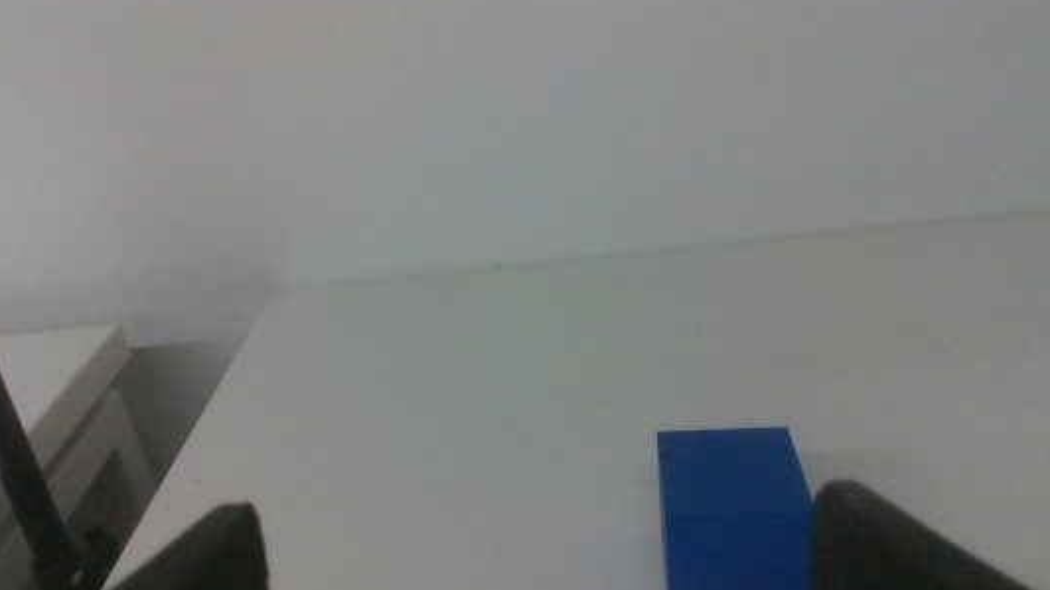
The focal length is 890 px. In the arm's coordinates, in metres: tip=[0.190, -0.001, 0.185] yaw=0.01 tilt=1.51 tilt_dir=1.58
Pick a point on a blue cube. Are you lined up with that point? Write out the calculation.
Blue cube: pixel (735, 521)
Where the gripper would land if lowered straight down: below the picture
Gap right in the picture ≈ 0.057 m
Gap up in the picture ≈ 0.151 m
Picture right, in the arm's axes = (cos(yaw), sin(yaw)) = (cos(0.01), sin(0.01)) = (1.000, 0.010)
Picture up, in the arm's axes = (-sin(yaw), cos(yaw)) = (-0.010, 1.000)
Move = gap right * picture right + gap up * picture up = 0.057 * (1.000, 0.010) + 0.151 * (-0.010, 1.000) = (0.055, 0.152) m
Target = tip + move = (0.190, -0.001) + (0.055, 0.152) = (0.245, 0.151) m
Length of the move = sqrt(0.055^2 + 0.152^2) = 0.162 m
Lined up (within 0.02 m)? 0.162 >= 0.02, so no
